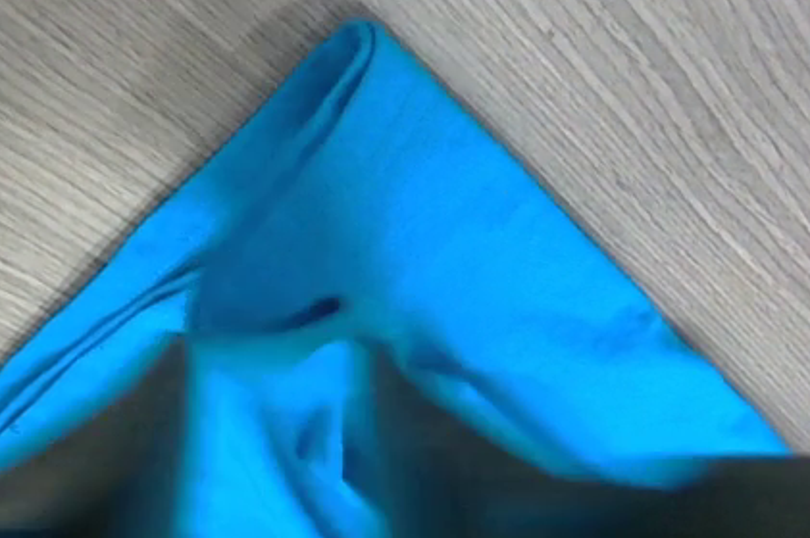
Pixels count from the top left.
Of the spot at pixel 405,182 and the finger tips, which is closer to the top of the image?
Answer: the spot at pixel 405,182
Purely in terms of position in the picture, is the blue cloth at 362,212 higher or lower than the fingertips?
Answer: higher
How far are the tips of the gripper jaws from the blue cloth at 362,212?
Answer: 2.7 in
